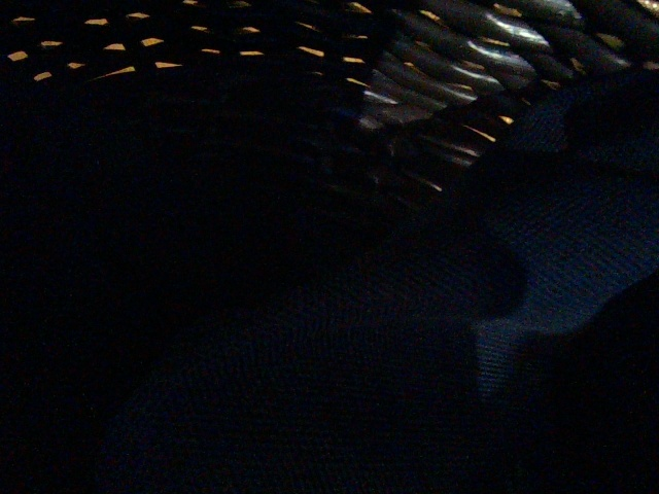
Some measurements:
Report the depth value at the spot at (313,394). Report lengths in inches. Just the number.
2.6
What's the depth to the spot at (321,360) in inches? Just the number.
2.7
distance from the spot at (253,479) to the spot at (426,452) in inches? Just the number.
1.1
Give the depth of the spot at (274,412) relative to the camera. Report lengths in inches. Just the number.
2.6
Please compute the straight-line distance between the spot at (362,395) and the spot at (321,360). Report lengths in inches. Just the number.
0.4
